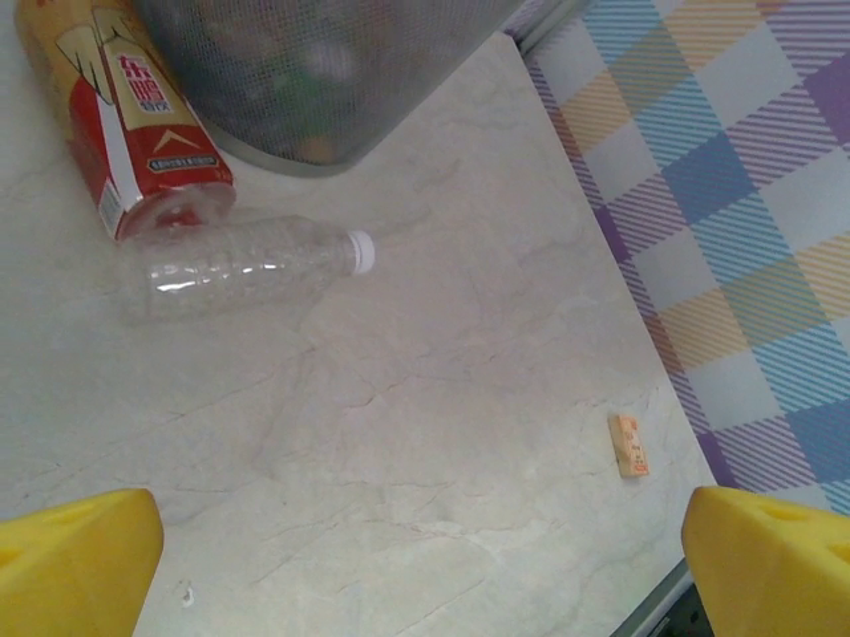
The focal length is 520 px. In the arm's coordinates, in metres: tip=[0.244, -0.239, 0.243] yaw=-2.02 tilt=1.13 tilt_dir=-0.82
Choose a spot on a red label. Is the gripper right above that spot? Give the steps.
Red label: at (133, 126)
Where the gripper would land: (131, 592)
Error right in the picture ≈ -0.069 m
Error up in the picture ≈ 0.207 m
Picture right, in the arm's axes = (cos(yaw), sin(yaw)) = (cos(-2.02), sin(-2.02)) = (-0.434, -0.901)
Picture up, in the arm's axes = (-sin(yaw), cos(yaw)) = (0.901, -0.434)
Move = error right × picture right + error up × picture up = -0.069 × (-0.434, -0.901) + 0.207 × (0.901, -0.434) = (0.216, -0.028) m
Target = tip + move = (0.244, -0.239) + (0.216, -0.028) = (0.460, -0.267) m
Length of the move = √(0.216² + (-0.028)²) = 0.218 m
Lined up (within 0.02 m)? 0.218 ≥ 0.02, so no
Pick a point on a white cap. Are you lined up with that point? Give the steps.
White cap: at (363, 252)
Where the gripper would land: (131, 592)
Error right in the picture ≈ 0.083 m
Error up in the picture ≈ 0.209 m
Picture right, in the arm's axes = (cos(yaw), sin(yaw)) = (cos(-2.02), sin(-2.02)) = (-0.434, -0.901)
Picture up, in the arm's axes = (-sin(yaw), cos(yaw)) = (0.901, -0.434)
Move = error right × picture right + error up × picture up = 0.083 × (-0.434, -0.901) + 0.209 × (0.901, -0.434) = (0.152, -0.165) m
Target = tip + move = (0.244, -0.239) + (0.152, -0.165) = (0.396, -0.404) m
Length of the move = √(0.152² + (-0.165)²) = 0.224 m
Lined up (within 0.02 m)? 0.224 ≥ 0.02, so no
